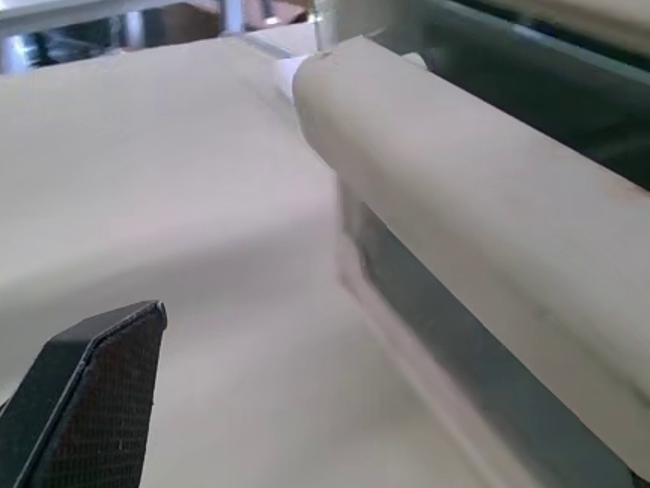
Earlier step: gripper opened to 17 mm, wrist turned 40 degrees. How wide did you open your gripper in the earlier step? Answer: I opened my gripper to 17 mm.
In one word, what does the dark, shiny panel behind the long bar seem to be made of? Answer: Glass
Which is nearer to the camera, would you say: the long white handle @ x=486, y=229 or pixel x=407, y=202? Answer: the long white handle @ x=486, y=229
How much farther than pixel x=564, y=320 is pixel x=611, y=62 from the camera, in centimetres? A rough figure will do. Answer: about 3 centimeters
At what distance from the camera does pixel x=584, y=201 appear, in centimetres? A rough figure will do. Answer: about 10 centimeters
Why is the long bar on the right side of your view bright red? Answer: It isn't red; it's off-white.
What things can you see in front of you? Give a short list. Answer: Long white bar, white surface, dark glass-like panel, black gripper finger
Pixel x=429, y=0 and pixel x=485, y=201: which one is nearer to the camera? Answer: pixel x=485, y=201
